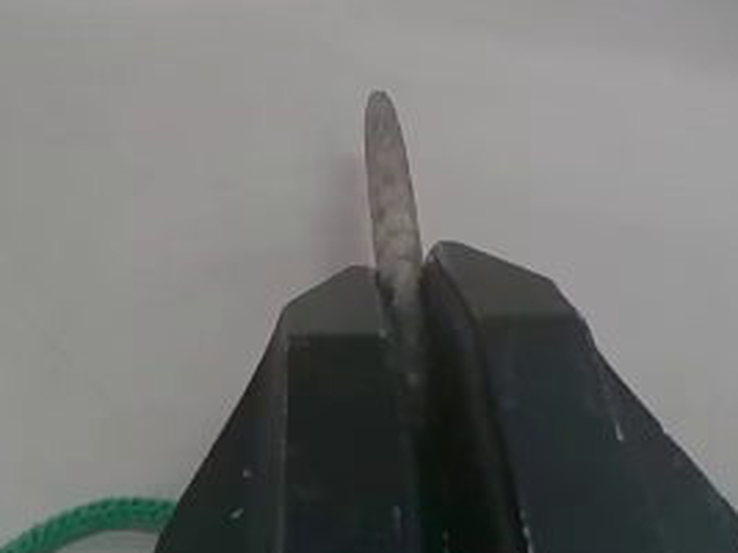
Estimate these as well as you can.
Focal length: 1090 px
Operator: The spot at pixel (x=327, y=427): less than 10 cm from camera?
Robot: Yes.
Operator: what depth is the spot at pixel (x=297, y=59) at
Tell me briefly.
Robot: In camera coordinates, the spot at pixel (x=297, y=59) has a depth of 14.8 cm.
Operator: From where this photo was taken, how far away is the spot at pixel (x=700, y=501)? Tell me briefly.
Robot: The camera sees the spot at pixel (x=700, y=501) at a depth of 6.9 cm.
